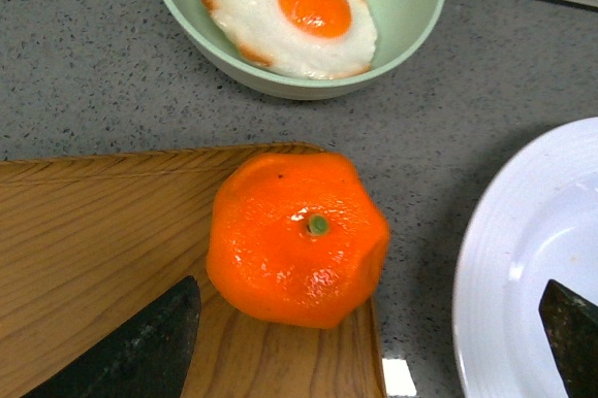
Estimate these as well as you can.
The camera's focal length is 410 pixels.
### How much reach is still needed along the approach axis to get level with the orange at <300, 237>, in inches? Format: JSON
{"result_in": 1.7}

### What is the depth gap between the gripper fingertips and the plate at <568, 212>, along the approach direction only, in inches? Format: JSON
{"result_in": 4.7}

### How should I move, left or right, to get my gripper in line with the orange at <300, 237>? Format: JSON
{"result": "left"}

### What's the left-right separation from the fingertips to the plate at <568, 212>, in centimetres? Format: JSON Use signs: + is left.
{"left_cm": -12.3}

